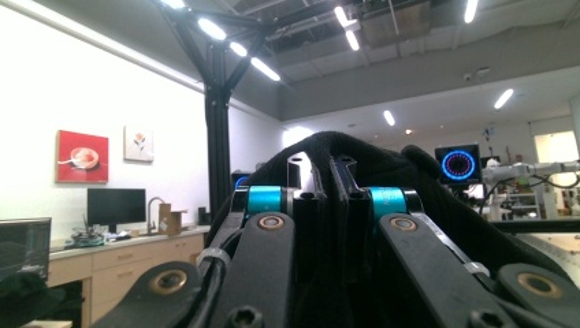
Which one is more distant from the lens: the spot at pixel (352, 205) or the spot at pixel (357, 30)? spot at pixel (357, 30)
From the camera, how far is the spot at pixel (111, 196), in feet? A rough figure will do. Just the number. 10
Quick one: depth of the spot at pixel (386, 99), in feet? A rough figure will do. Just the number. 19
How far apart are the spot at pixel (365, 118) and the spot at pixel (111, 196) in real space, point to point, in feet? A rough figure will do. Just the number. 16
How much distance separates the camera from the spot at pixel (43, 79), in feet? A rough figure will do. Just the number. 9
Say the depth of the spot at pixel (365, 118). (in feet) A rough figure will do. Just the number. 21
